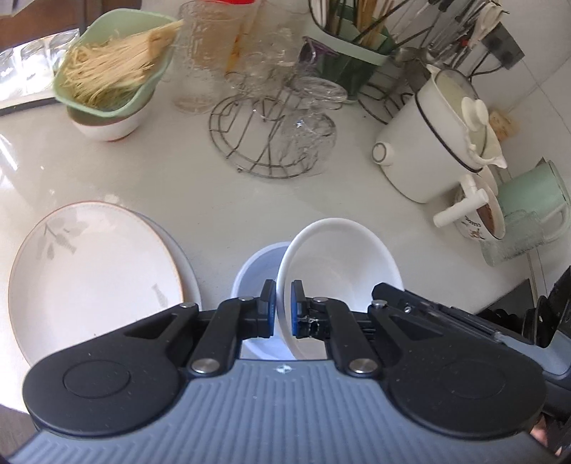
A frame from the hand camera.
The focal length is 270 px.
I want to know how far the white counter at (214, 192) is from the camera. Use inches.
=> 12.3 in
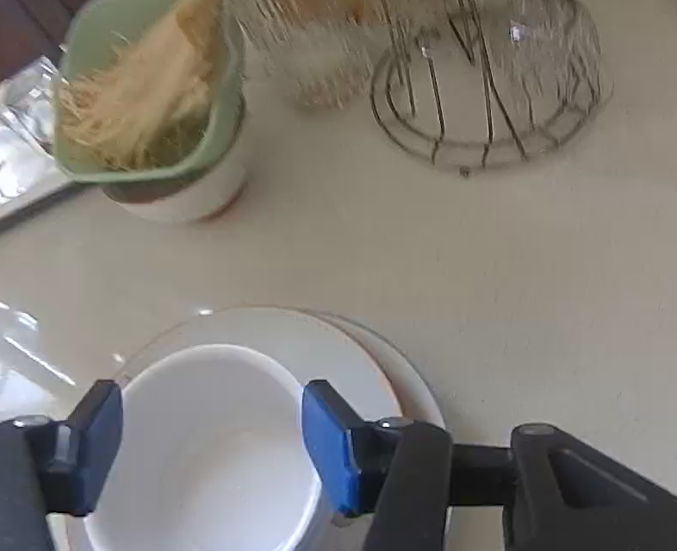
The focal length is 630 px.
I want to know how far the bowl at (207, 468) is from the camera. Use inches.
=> 11.9 in
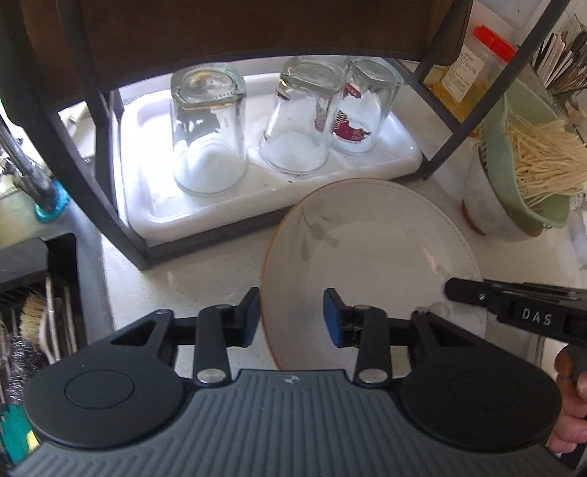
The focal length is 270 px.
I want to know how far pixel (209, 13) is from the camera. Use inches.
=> 4.4 in
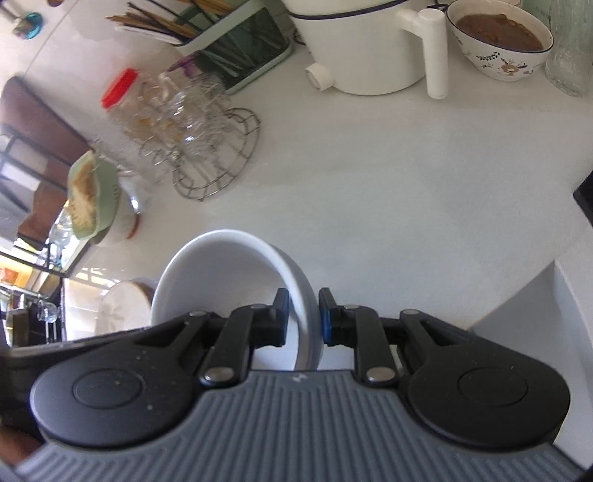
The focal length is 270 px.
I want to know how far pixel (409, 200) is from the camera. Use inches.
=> 10.2 in
